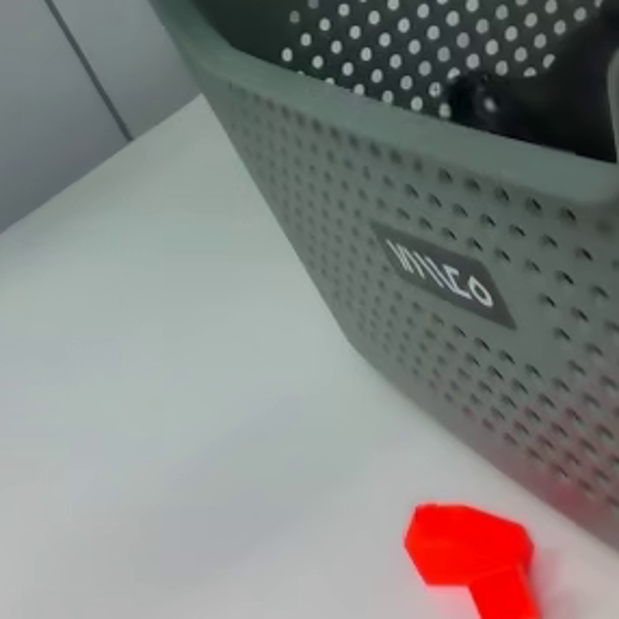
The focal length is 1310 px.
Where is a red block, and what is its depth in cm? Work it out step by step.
Location: (470, 552)
Endpoints: (416, 510), (533, 599)
Size in pixels = sqrt((533 - 416)**2 + (599 - 510)**2) = 147 px
Actual size ~ 4.4 cm
Distance = focal length * actual size / size in pixels = 1310 * 4.4 / 147 = 39.2 cm
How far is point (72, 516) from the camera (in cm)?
51.8
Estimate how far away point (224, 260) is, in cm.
62.1
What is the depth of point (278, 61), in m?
0.502
